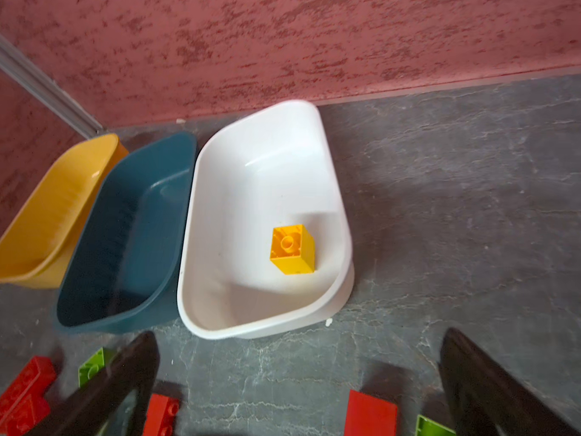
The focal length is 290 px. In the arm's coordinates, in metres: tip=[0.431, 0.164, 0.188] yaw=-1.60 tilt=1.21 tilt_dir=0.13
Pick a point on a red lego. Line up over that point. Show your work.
Red lego: pixel (371, 413)
Going straight down, the gripper lands at: (372, 400)
Error right in the picture ≈ -0.001 m
Error up in the picture ≈ -0.006 m
Picture right, in the arm's axes = (cos(yaw), sin(yaw)) = (cos(-1.60), sin(-1.60)) = (-0.029, -1.000)
Picture up, in the arm's axes = (-sin(yaw), cos(yaw)) = (1.000, -0.029)
Move = error right × picture right + error up × picture up = -0.001 × (-0.029, -1.000) + (-0.006) × (1.000, -0.029) = (-0.006, 0.001) m
Target = tip + move = (0.431, 0.164) + (-0.006, 0.001) = (0.425, 0.165) m
Length of the move = √((-0.006)² + 0.001²) = 0.006 m
Lined up to begin with (within 0.02 m)? 0.006 < 0.02, so yes
